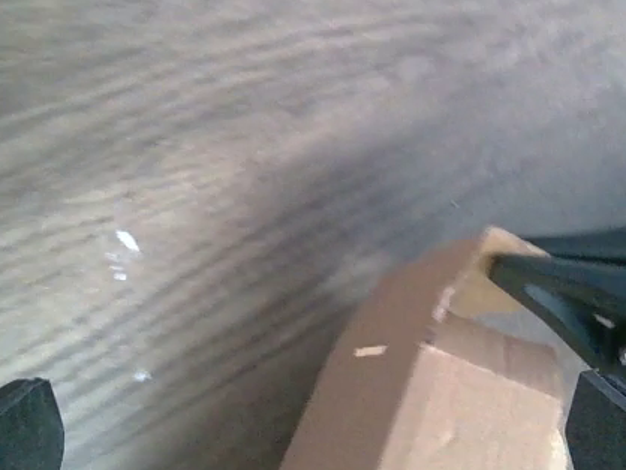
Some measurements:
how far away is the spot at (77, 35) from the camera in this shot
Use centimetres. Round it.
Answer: about 29 centimetres
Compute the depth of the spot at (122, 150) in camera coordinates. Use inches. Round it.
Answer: about 11 inches
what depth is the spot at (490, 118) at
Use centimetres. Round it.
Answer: about 40 centimetres
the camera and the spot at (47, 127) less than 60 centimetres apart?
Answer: yep
